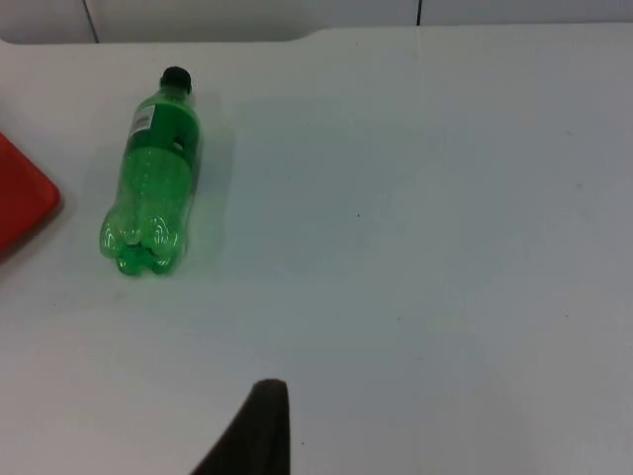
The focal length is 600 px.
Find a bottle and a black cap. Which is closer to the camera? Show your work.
Bottle: pixel (143, 237), depth ≈ 46.4 cm
Black cap: pixel (174, 76), depth ≈ 59.8 cm
Comparison: 46.4 < 59.8
Closer: bottle
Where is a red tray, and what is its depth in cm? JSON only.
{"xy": [30, 197], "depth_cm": 54.9}
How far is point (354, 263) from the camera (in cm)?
49.4
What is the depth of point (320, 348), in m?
0.444
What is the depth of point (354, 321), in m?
0.459
